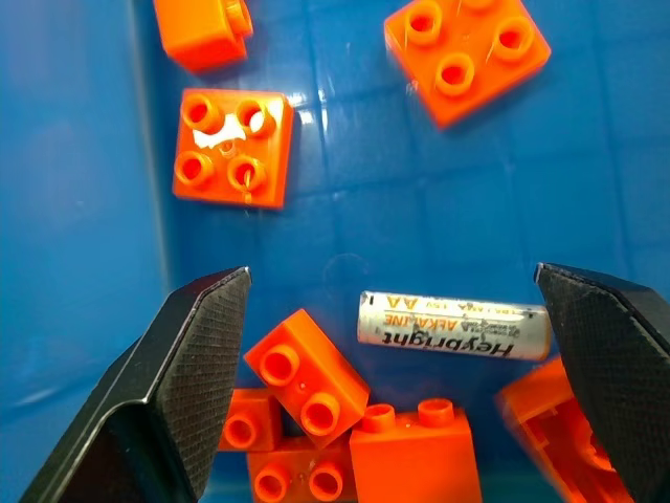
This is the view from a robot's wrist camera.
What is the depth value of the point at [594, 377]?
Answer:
0.078 m
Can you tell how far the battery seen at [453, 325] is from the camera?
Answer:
0.107 m
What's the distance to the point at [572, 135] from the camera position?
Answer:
0.111 m
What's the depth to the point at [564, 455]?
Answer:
0.096 m
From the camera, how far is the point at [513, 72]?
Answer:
0.108 m
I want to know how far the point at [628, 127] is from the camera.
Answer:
0.110 m
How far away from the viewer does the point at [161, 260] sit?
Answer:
0.124 m
